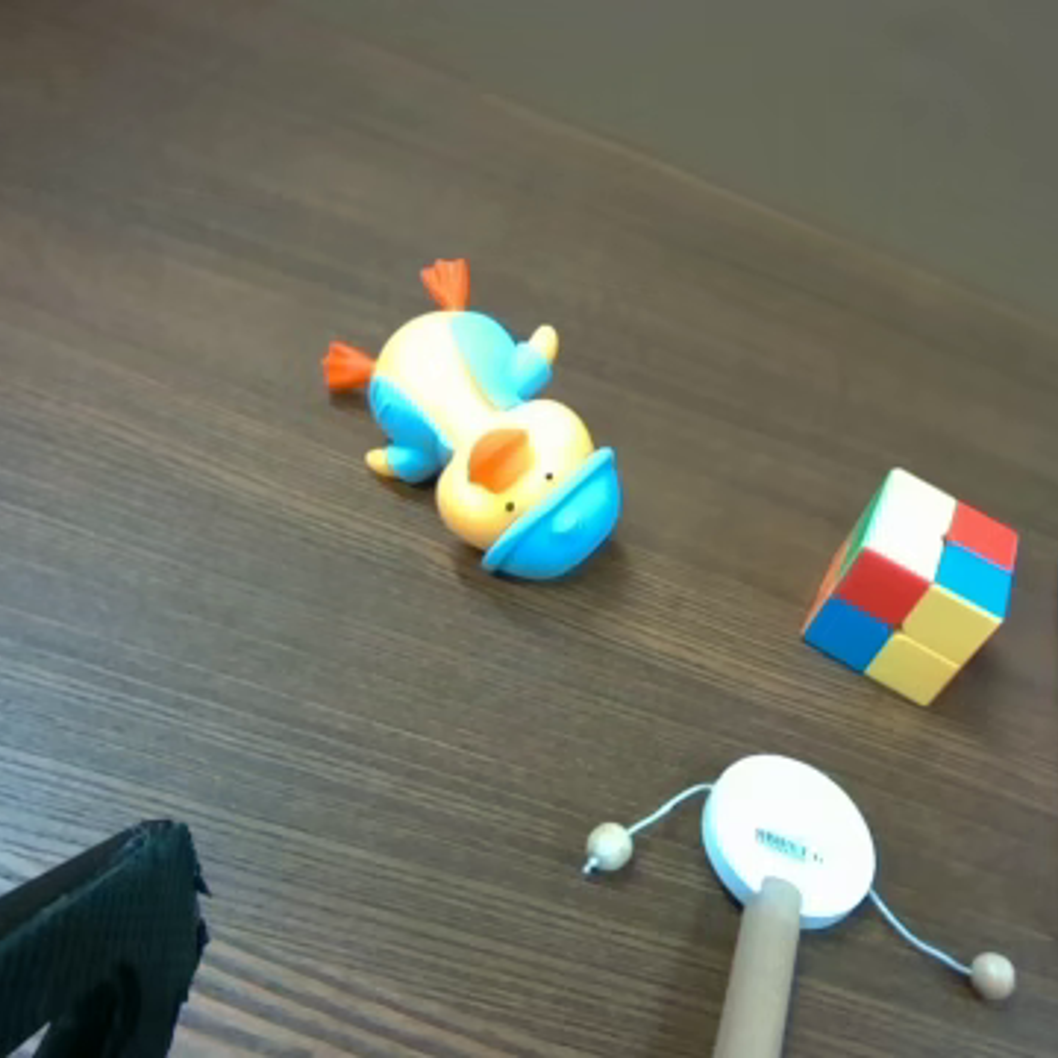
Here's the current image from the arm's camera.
Query: Which side edge, right or left, would the cube @ (909,606) leave the frame through if it took the shortest horizontal path out?
Result: right
Query: Which direction, left or right, should a viewer glance to move from the yellow-and-blue duck toy over to the cube @ (909,606) in this picture?
Result: right
